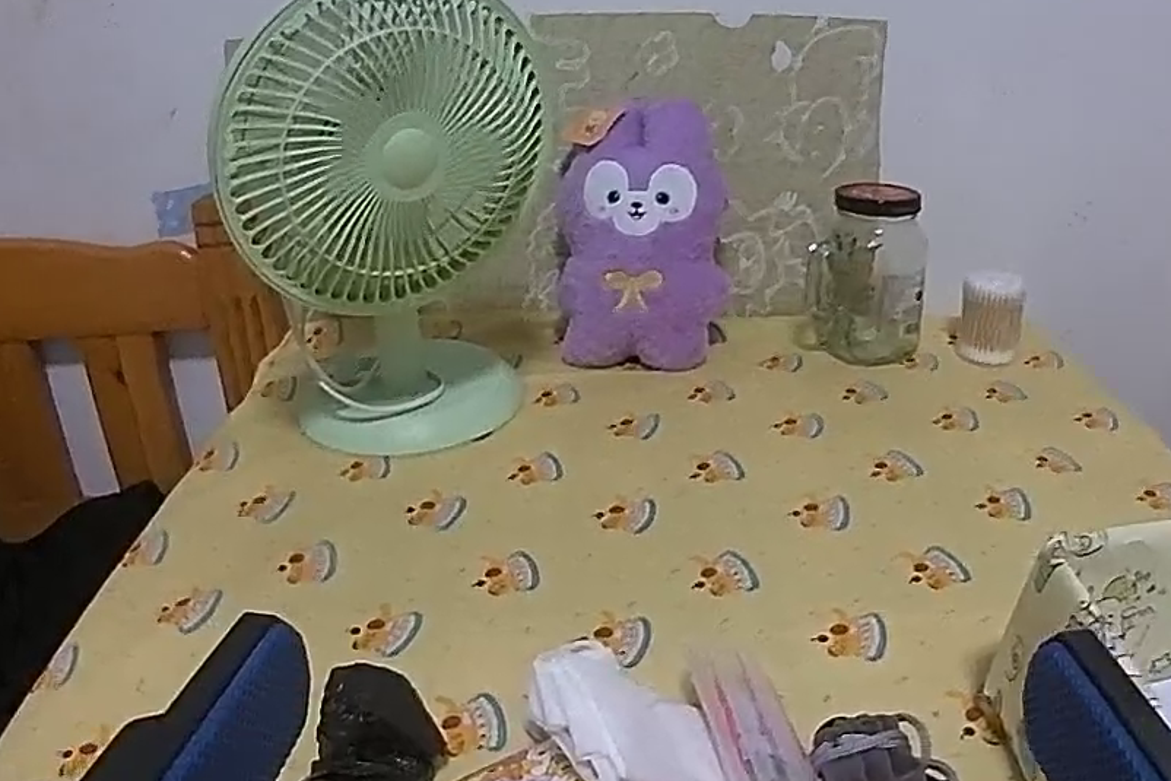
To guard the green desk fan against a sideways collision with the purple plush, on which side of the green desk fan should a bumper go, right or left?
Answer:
right
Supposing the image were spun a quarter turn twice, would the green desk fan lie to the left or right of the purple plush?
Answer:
right
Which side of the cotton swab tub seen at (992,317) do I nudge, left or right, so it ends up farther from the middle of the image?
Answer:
left
